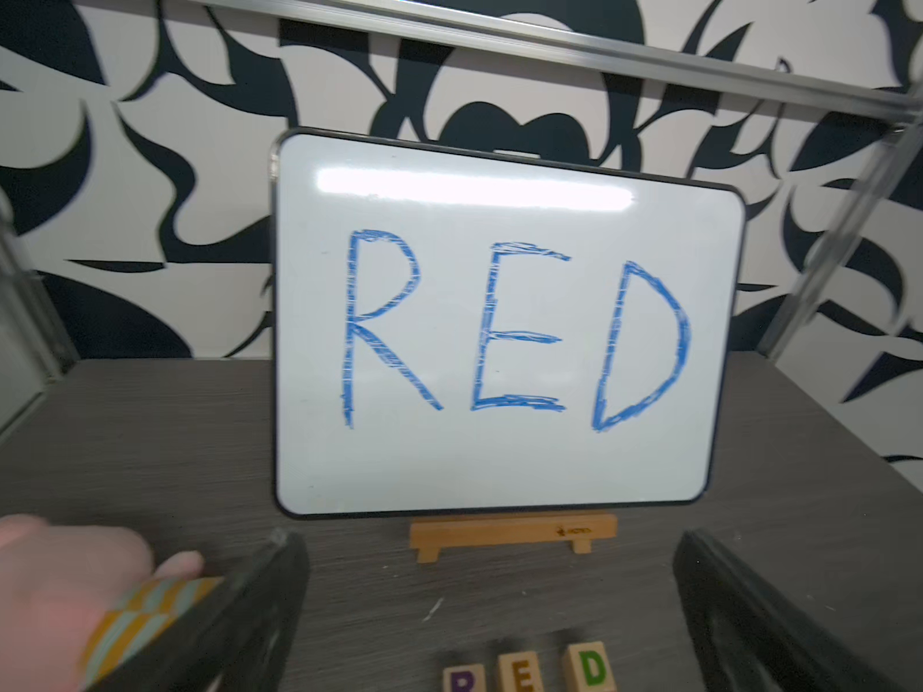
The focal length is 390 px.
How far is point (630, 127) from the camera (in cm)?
53.0
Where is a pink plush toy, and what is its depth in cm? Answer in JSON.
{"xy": [67, 578], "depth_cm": 25.0}
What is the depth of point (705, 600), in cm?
8.0
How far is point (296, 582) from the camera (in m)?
0.09
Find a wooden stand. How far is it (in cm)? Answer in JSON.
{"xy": [537, 527], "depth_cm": 36.3}
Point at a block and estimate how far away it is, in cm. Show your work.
Pixel: (586, 669)
Opposite edges: (563, 670), (610, 666)
Span in pixels = sqrt((610 - 563)^2 + (670 - 666)^2) = 47 px
Physical span ≈ 3.6 cm
Distance from the camera = focal length * physical span / span in pixels = 390 * 3.6 / 47 = 29.9 cm
